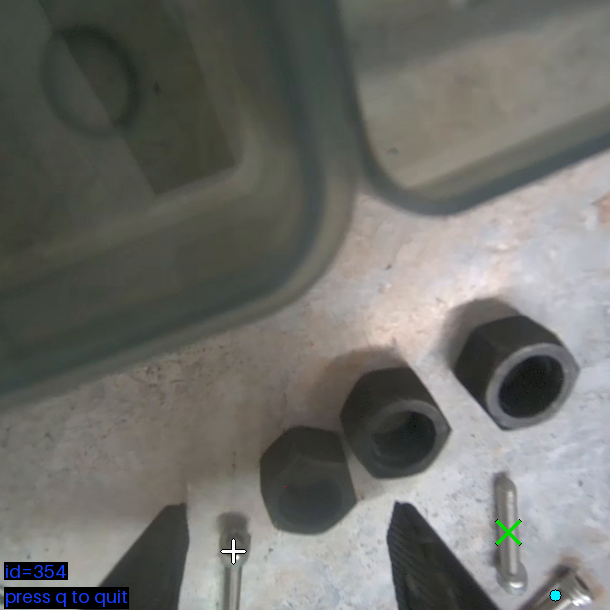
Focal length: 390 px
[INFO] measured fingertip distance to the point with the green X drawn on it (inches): 2.6
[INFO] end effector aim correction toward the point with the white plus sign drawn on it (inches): 0.6 to the left, 0.6 down
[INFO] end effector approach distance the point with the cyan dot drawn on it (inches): 0.3
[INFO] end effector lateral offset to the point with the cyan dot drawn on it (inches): 3.3 to the right
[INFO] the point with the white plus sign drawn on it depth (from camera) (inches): 4.0
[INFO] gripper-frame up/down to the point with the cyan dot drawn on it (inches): 1.8 down
